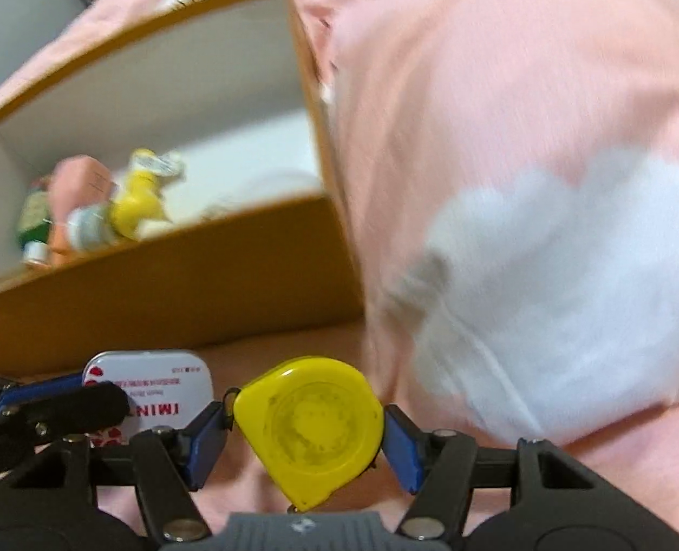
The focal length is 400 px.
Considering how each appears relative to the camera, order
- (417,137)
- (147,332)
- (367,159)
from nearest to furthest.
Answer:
(417,137) → (147,332) → (367,159)

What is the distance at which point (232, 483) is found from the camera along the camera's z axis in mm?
190

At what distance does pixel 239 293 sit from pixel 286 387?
0.07 m

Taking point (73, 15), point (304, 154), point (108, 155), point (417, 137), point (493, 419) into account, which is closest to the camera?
point (493, 419)

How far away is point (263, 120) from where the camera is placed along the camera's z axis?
31.0cm

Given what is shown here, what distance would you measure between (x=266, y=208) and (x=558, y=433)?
12.8cm

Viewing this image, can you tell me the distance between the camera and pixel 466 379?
143 millimetres

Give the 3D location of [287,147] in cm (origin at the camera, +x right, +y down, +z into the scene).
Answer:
(-3.8, -9.6, 29.3)

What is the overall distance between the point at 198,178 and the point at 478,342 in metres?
0.24

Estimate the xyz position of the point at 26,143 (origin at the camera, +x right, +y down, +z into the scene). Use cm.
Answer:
(-29.2, -13.7, 28.7)

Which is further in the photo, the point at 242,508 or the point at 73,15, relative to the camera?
the point at 73,15

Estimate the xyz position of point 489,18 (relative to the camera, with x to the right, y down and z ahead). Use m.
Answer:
(0.086, -0.145, 0.182)

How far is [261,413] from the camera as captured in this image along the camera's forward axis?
12.3cm

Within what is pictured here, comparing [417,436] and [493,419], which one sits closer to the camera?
[417,436]

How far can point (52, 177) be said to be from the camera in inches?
11.90

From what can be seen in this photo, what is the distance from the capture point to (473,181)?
0.14m

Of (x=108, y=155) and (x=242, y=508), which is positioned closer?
(x=242, y=508)

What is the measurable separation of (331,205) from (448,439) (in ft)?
0.26

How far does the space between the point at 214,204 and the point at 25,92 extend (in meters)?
0.21

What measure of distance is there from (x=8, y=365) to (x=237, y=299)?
0.21 metres

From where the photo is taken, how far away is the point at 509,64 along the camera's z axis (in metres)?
0.15

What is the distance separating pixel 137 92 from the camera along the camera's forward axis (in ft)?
0.94

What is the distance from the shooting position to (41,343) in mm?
195
